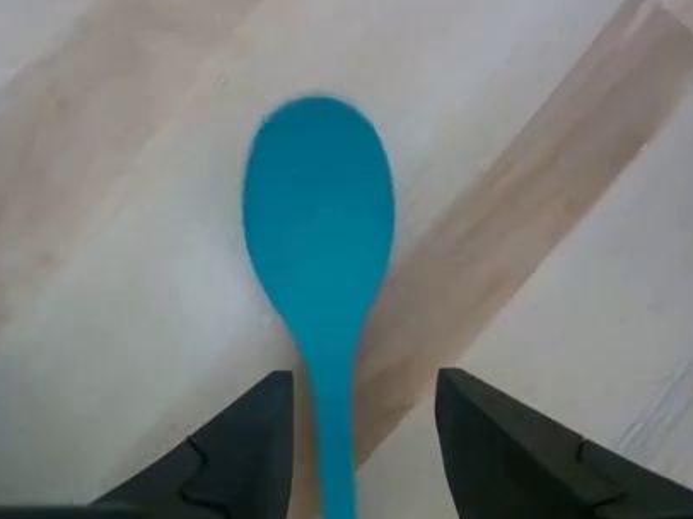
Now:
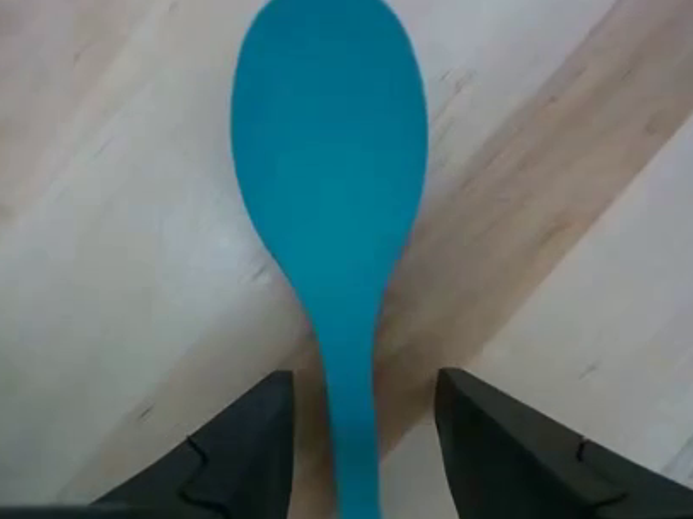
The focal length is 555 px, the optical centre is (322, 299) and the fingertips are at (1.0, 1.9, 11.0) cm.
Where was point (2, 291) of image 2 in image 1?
[52, 323]
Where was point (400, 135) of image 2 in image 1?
[374, 211]
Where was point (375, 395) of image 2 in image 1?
[353, 414]
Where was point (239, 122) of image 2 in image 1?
[250, 198]
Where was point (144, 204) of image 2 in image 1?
[166, 258]
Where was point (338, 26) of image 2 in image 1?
[326, 130]
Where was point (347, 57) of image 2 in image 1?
[333, 153]
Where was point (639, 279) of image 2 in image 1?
[565, 322]
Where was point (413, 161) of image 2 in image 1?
[384, 227]
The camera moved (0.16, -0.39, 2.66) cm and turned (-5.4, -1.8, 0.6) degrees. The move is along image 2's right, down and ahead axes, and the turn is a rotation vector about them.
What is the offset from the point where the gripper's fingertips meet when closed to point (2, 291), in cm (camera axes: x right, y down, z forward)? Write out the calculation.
Match in image 1: (52, 323)
Lens distortion: small
With the camera's turn undone = (52, 323) rotated by (5.4, 1.8, -0.6) degrees = (73, 273)
Shift in x = 73 - 2 = 71 px
Pixels from centre = 73 - 322 = -249 px
Depth = (focal length * move right - pixels from centre * move ahead) / shift = (555 * 0.16 - (-249) * 2.66) / 71 = (88.8 - (-662.34)) / 71 = 751.14 / 71 = 10.6 cm
Right of the camera = (x - centre x) * depth / focal length = (2 - 322) * 10.6 / 555 = -6.1 cm
Down from the camera = (y - centre y) * depth / focal length = (291 - 299) * 10.6 / 555 = -0.2 cm
Offset = (right, down, depth) - fingertips = (-6.1, -0.2, 10.6) - (1.0, 1.9, 11.0) = (-7.1, -2.1, -0.4) cm
Would closing now pinch that exact spot? no
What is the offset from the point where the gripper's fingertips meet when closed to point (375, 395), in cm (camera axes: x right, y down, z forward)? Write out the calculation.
Match in image 1: (353, 414)
Lens distortion: small
With the camera's turn undone = (353, 414) rotated by (5.4, 1.8, -0.6) degrees = (371, 360)
Shift in y = 360 - 395 = -35 px
Pixels from centre = 360 - 299 = 61 px
Depth = (focal length * move down - pixels from centre * move ahead) / shift = (555 * (-0.39) - 61 * 2.66) / (-35) = (-216.45 - 162.26) / (-35) = -378.71 / (-35) = 10.8 cm
Right of the camera = (x - centre x) * depth / focal length = (375 - 322) * 10.8 / 555 = 1.0 cm
Down from the camera = (y - centre y) * depth / focal length = (395 - 299) * 10.8 / 555 = 1.9 cm
Offset = (right, down, depth) - fingertips = (1.0, 1.9, 10.8) - (1.0, 1.9, 11.0) = (0.0, 0.0, -0.2) cm
Would closing now pinch that exact spot? yes
